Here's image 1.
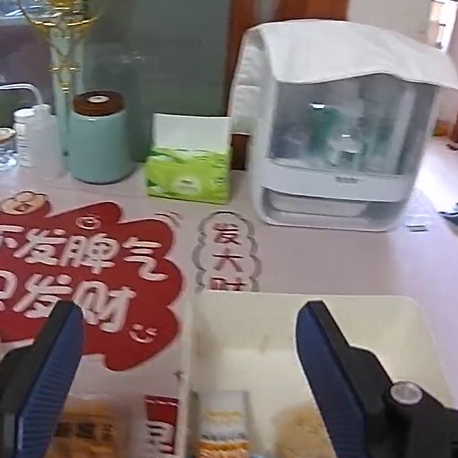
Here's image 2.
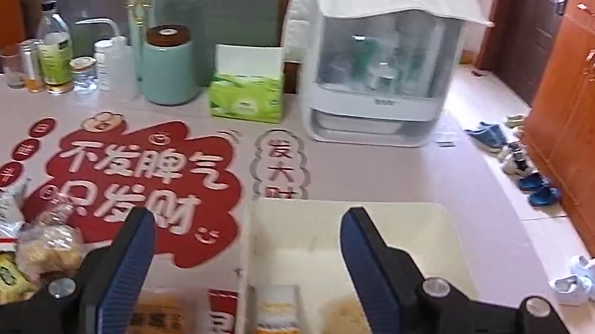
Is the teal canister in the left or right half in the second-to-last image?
left
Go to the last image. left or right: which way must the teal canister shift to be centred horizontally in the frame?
right
